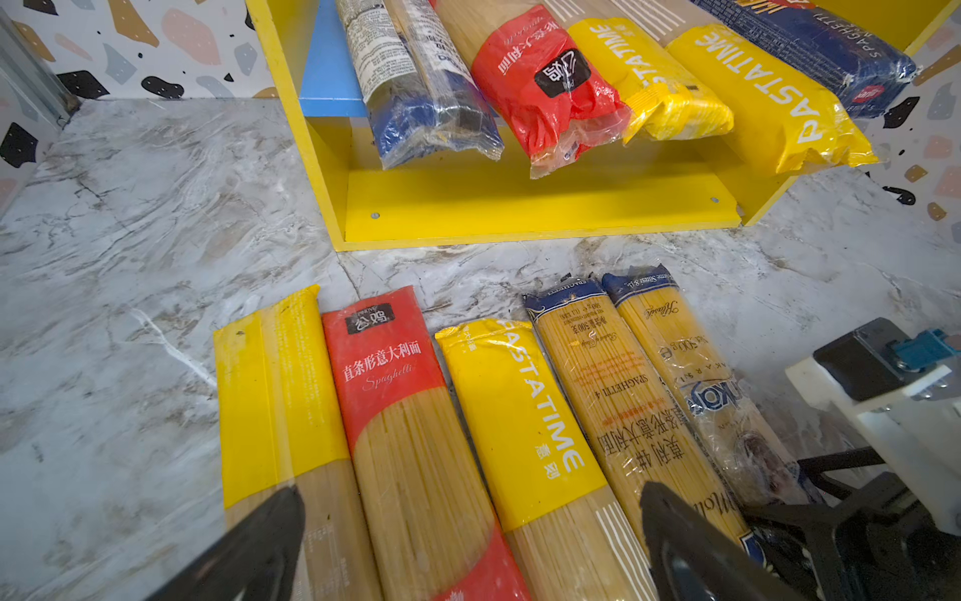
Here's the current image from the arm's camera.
Q: Toward which side of the frame must the dark blue pack located at (799, 32) be moved to get to the red pack located at (562, 109)? Choose left or right.
1. left 2. right
A: 1
Q: gripper needs to line up with the plain yellow pack located at (678, 111) — move left or right?
1. right 2. left
A: 1
